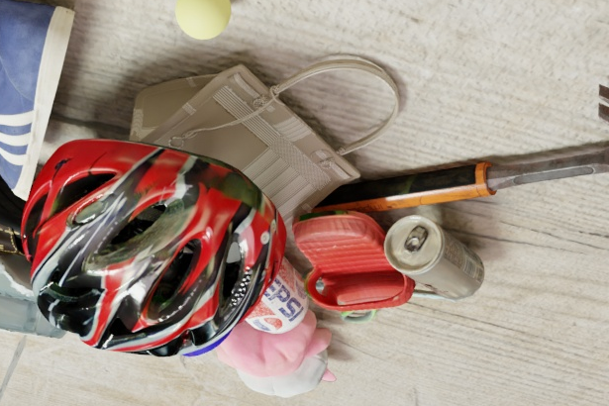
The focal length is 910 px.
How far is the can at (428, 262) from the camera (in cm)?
85.1
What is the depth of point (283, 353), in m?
1.080
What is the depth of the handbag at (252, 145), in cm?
75.9
